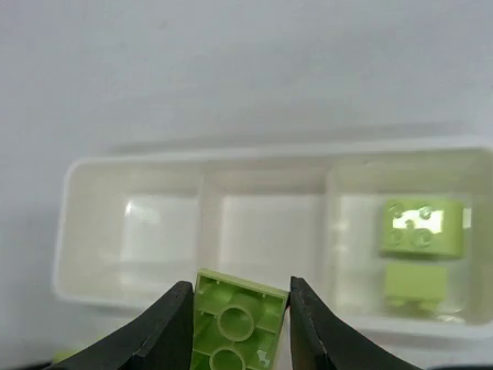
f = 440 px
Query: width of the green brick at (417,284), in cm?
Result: 2.2 cm
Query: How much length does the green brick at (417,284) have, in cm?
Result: 3.1 cm
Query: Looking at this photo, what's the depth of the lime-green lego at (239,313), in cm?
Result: 14.6 cm
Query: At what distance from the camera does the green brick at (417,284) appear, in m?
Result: 0.237 m
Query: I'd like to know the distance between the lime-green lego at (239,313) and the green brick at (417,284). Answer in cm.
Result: 13.1 cm
